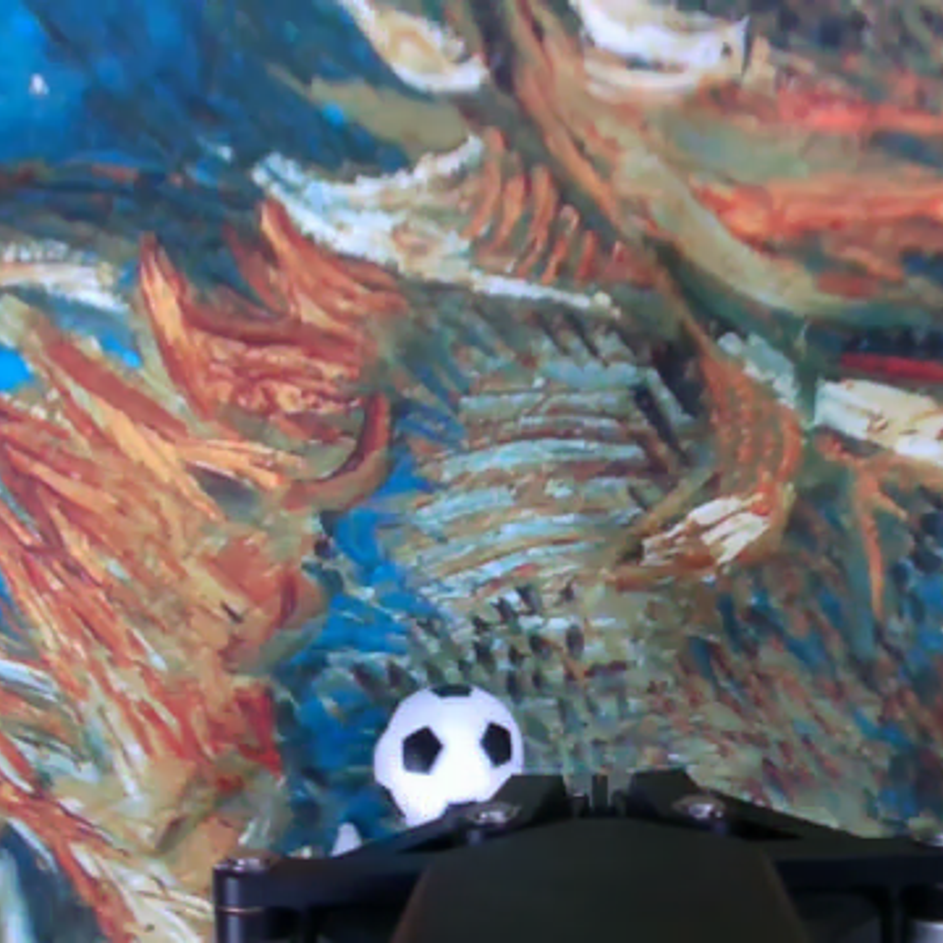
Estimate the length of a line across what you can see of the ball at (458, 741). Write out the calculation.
True size: about 3.6 cm
Endpoints: (377, 782), (511, 716)
Size in pixels = sqrt((511 - 377)^2 + (782 - 716)^2) = 149 px
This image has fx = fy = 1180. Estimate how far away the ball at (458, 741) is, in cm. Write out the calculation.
Distance from the camera = focal length * true size / size in pixels = 1180 * 3.6 / 149 = 28.5 cm
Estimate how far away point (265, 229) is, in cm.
28.5
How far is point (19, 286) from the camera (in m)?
0.282
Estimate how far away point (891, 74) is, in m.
0.289
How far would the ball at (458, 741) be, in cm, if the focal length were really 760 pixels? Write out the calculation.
Distance from the camera = focal length * true size / size in pixels = 760 * 3.6 / 149 = 18.4 cm
